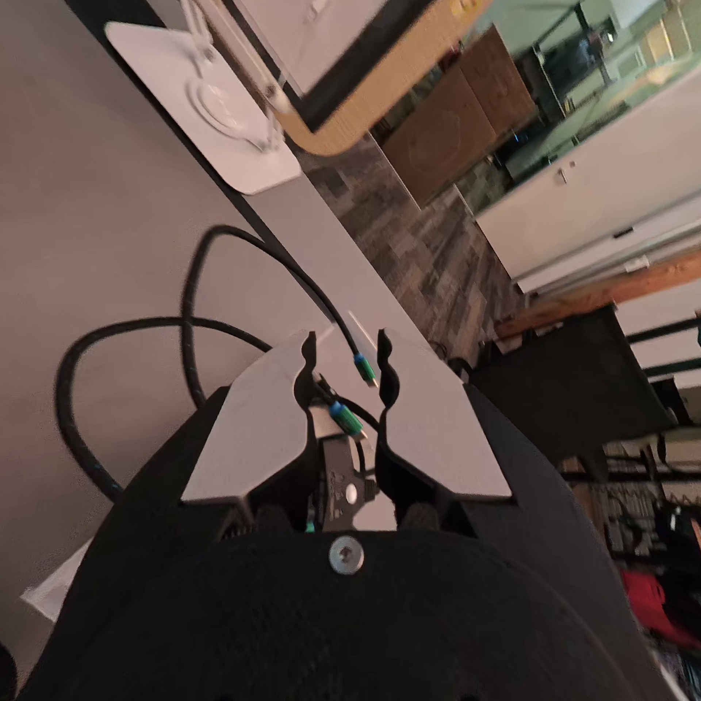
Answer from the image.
The distance of the table near 95,227 from the wood-edged panel near 341,129 is about 25.7 cm.
Point 411,451 and point 570,412 are 90.4 cm apart.
The distance from the camera to the table near 95,227 is 27.4 cm.
In the real scene, point 521,475 and point 531,39 are separated by 727.0 cm, point to point.
The depth of the wood-edged panel near 341,129 is 30.2 cm.
The distance from the camera to point 531,39 comes out to 462.5 cm.
Point 635,410 lies at a distance from point 144,230 of about 106.1 cm.
